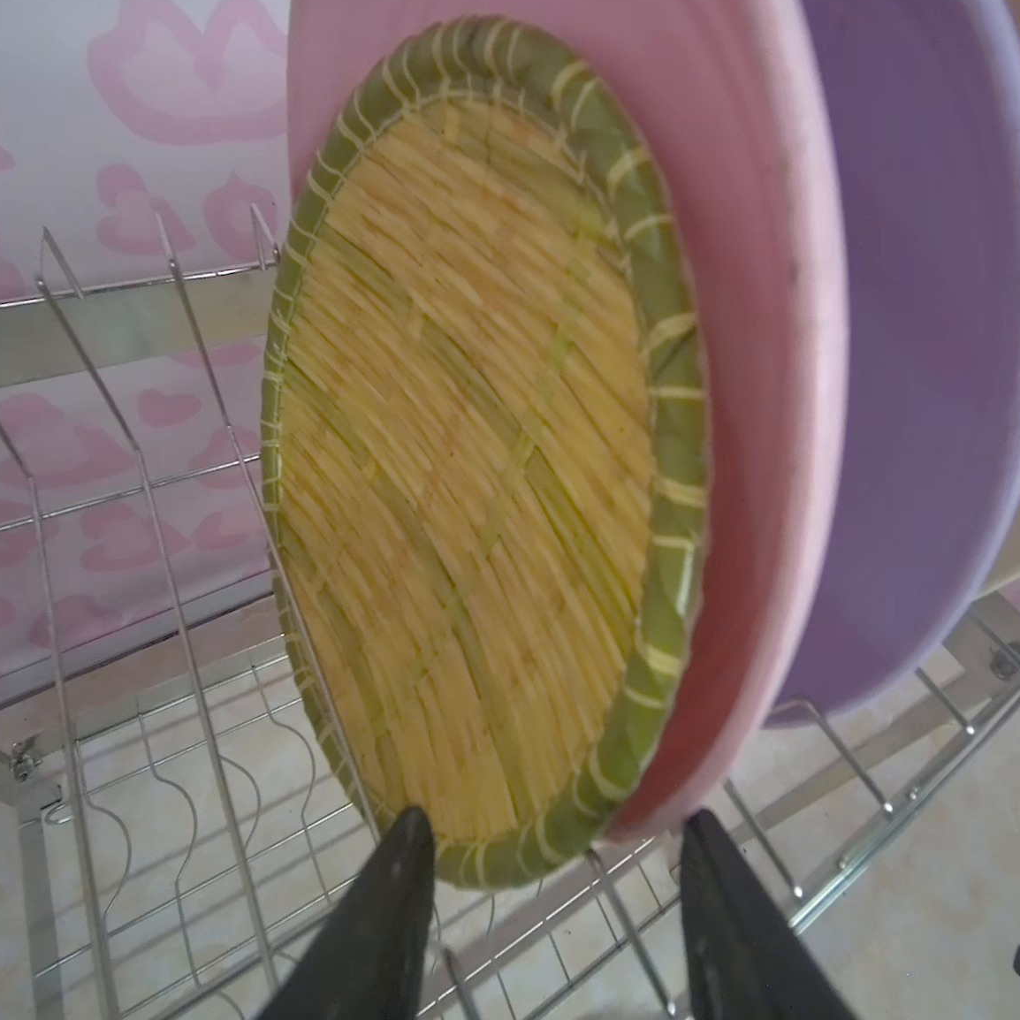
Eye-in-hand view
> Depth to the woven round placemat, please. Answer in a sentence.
The woven round placemat sits about 13.1 cm away.
